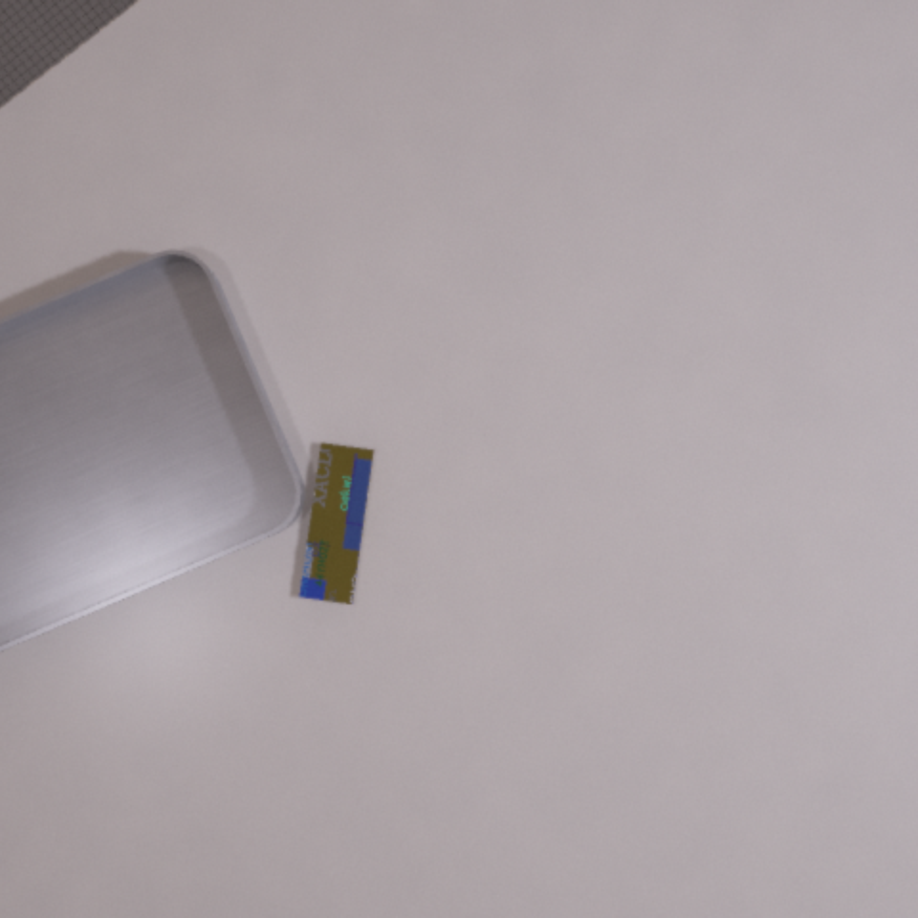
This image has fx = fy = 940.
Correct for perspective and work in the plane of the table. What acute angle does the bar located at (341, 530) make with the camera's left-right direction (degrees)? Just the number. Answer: 82
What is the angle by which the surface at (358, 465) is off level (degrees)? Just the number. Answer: 0
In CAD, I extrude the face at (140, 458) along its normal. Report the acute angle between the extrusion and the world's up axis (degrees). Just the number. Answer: 0
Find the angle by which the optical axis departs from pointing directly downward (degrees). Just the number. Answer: 3
